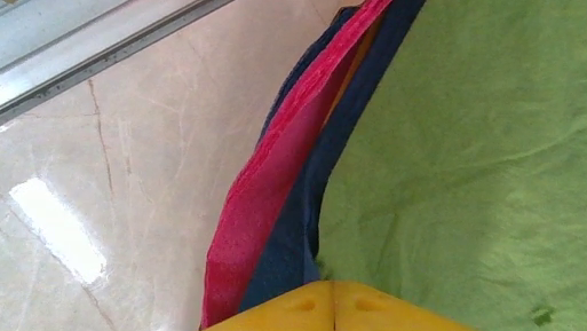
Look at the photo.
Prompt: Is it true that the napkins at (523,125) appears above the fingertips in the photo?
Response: Yes.

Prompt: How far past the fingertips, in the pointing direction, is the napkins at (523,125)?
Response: 2.3 cm.

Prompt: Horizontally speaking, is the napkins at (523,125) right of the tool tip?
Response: Yes.

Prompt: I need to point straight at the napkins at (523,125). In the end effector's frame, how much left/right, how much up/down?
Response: 4.2 cm to the right, 3.1 cm up.

